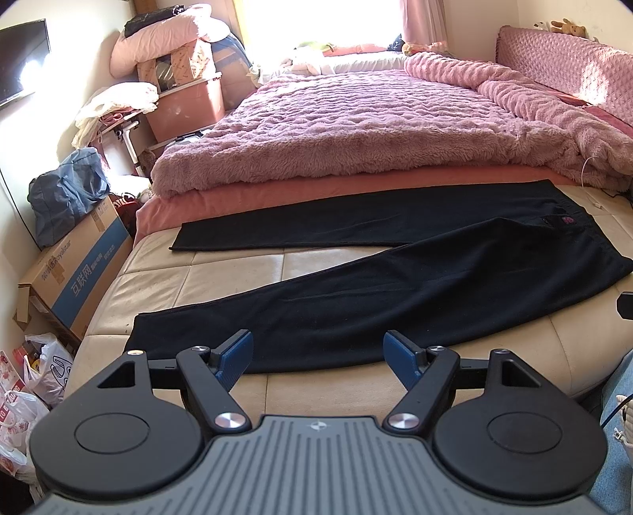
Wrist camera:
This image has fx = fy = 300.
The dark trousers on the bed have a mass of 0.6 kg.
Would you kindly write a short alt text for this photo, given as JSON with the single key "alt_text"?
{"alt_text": "A pair of trousers laid flat on the edge of a bed with a fluffy pink cover, seen from above a two-fingered gripper"}
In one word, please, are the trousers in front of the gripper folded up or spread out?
Spread
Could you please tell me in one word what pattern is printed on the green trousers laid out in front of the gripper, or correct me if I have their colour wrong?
Black
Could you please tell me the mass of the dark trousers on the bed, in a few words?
About 0.6 kg
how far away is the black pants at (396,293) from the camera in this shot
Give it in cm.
approximately 41.0 cm
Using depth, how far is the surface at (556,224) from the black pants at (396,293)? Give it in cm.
approximately 38.2 cm
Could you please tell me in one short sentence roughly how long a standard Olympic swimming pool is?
A standard Olympic swimming pool is 50 metres long.
